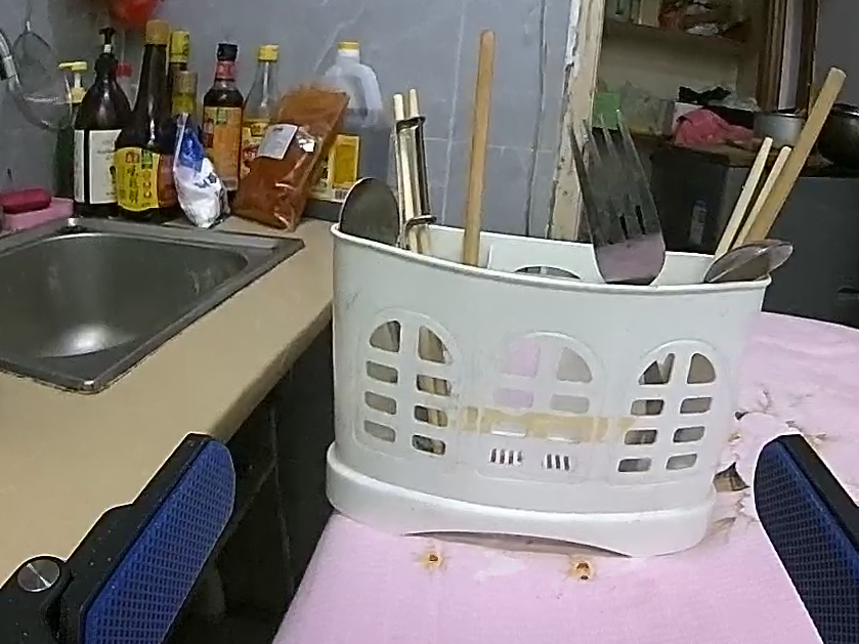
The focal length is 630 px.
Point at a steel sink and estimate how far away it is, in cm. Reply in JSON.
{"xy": [95, 298], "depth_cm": 69.1}
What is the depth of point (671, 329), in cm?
23.4
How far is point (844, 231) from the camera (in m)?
1.307
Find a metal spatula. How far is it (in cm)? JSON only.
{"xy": [617, 211], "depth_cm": 21.6}
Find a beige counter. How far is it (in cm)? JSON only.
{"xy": [5, 459], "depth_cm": 23.8}
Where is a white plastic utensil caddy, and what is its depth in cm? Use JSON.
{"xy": [534, 399], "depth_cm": 24.0}
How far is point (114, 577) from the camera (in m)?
0.063
